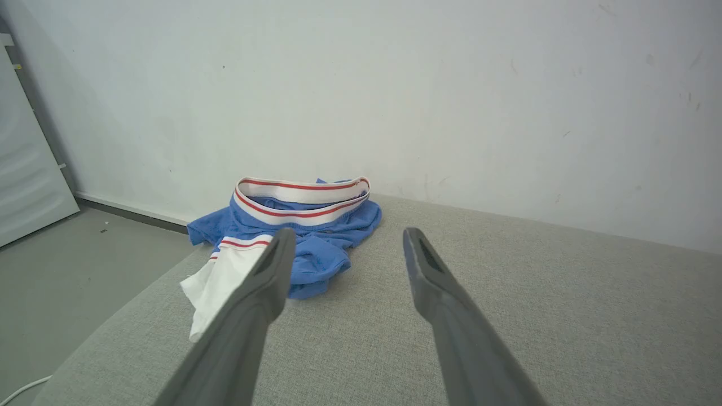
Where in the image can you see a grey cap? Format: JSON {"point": null}
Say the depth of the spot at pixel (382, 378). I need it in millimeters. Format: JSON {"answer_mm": 223}
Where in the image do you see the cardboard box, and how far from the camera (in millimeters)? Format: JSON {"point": null, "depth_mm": null}
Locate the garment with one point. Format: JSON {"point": [304, 225]}
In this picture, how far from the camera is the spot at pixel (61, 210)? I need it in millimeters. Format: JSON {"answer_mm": 1116}
